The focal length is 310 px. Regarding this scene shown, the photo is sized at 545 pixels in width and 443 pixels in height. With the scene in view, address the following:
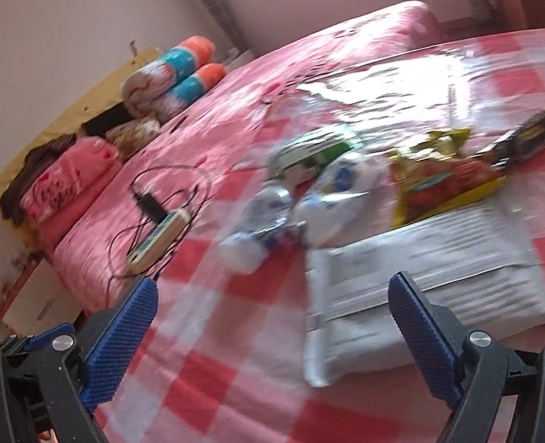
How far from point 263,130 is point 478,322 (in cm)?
39.9

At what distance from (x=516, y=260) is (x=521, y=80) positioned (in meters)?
0.227

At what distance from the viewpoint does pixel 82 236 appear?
111.8 cm

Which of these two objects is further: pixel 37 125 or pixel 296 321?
pixel 37 125

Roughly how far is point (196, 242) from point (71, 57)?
2.468 metres

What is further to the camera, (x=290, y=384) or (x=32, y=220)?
(x=32, y=220)

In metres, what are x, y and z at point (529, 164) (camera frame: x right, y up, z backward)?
(0.188, 0.036, -0.162)

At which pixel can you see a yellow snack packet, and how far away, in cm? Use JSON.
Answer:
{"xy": [437, 178], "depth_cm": 17.7}

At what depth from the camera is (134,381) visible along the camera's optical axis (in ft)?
0.773

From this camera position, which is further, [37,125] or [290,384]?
[37,125]

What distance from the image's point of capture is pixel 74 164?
1423 millimetres

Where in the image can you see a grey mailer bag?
[426,284]

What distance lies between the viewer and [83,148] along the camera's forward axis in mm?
1500

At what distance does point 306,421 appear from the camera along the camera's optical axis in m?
0.146

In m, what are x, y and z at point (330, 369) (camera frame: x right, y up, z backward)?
(0.030, -0.079, -0.146)

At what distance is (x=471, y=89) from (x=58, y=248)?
5.648 feet

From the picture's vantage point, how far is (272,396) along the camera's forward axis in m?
0.168

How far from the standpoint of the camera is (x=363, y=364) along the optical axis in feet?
0.457

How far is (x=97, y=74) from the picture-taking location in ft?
6.455
